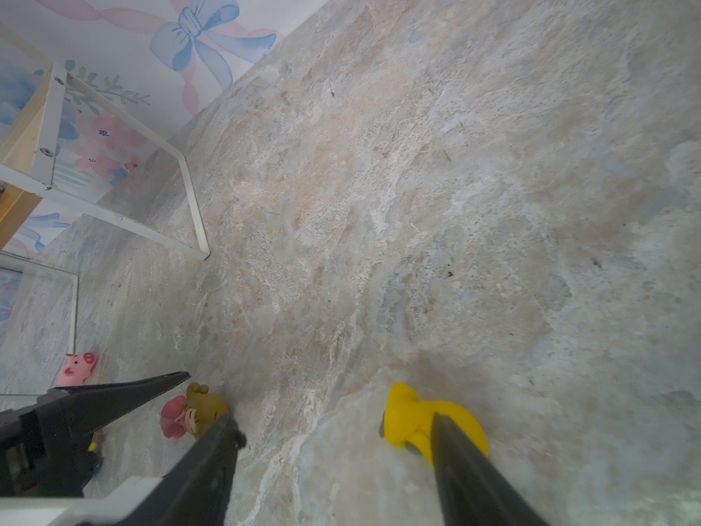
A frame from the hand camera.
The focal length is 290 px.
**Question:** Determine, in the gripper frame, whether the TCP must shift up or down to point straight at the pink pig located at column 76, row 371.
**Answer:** Move down.

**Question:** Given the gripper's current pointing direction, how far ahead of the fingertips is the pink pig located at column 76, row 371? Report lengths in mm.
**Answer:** That'd be 223 millimeters.

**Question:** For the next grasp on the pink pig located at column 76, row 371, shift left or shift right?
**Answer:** That's left.

